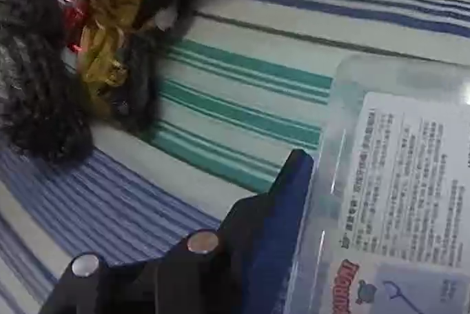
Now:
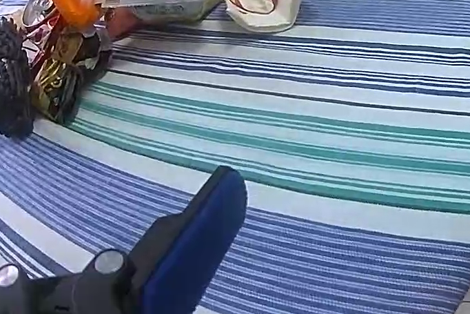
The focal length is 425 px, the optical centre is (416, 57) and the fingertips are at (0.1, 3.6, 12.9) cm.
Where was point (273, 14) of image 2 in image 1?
out of view
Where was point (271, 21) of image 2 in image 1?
out of view
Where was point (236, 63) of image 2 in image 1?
[442, 8]
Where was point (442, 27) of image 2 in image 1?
out of view
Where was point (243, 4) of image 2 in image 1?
out of view
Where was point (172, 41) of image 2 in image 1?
out of view
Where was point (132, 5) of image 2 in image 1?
out of view
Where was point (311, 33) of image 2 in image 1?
out of view
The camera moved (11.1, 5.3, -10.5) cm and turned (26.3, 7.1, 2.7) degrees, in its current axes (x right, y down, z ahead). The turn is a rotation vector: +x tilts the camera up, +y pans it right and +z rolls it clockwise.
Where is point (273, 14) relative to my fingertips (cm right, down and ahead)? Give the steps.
Same point in image 1: out of view, so can't triangulate
Estimated depth ≈ 30.0 cm
Right of the camera ≈ -10.6 cm
Down from the camera ≈ -3.2 cm
Offset = (right, down, depth) − fingertips = (-10.6, -3.2, 30.0) − (0.1, 3.6, 12.9) = (-10.7, -6.8, 17.1) cm
Is that point where the fingertips would close? no
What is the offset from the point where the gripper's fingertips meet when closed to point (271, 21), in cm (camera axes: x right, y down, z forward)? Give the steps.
Same point in image 1: out of view, so can't triangulate
Estimated depth ≈ 29.2 cm
Right of the camera ≈ -10.5 cm
Down from the camera ≈ -2.5 cm
Offset = (right, down, depth) − fingertips = (-10.5, -2.5, 29.2) − (0.1, 3.6, 12.9) = (-10.6, -6.1, 16.3) cm
Is that point where the fingertips would close? no
